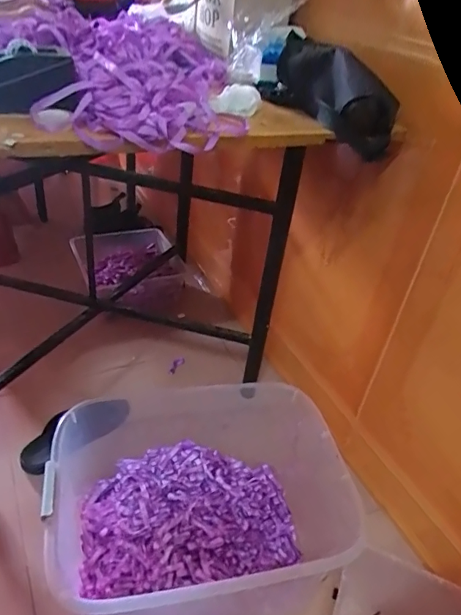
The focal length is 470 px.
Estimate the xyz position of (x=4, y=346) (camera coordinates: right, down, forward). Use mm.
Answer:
(-527, 92, 1098)

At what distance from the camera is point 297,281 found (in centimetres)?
118.6

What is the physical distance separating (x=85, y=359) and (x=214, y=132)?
85.3cm

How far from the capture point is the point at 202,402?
1.10 meters

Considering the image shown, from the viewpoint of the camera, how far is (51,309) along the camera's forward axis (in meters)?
1.14

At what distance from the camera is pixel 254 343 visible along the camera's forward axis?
1116 mm

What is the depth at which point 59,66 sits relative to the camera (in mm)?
560

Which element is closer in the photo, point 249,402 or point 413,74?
point 413,74

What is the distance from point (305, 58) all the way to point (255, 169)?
1.738ft

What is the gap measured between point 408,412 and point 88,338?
0.82m

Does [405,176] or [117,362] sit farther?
[117,362]

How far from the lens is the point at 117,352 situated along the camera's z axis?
1303mm

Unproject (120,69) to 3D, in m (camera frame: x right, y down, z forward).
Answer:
(-0.149, -0.320, 0.634)

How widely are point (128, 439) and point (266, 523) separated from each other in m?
0.37

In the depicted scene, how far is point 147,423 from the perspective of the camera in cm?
110.7

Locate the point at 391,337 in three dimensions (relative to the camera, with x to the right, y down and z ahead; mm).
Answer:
(302, 56, 884)

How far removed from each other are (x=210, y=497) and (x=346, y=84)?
2.409 ft

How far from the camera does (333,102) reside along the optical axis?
2.341 feet

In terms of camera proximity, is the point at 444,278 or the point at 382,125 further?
the point at 444,278

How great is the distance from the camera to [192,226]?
1631 millimetres

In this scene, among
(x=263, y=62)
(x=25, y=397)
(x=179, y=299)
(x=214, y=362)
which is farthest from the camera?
(x=179, y=299)

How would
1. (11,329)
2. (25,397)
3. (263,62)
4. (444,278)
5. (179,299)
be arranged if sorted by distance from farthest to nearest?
(179,299) > (25,397) > (11,329) > (263,62) > (444,278)

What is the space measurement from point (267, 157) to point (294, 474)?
781mm
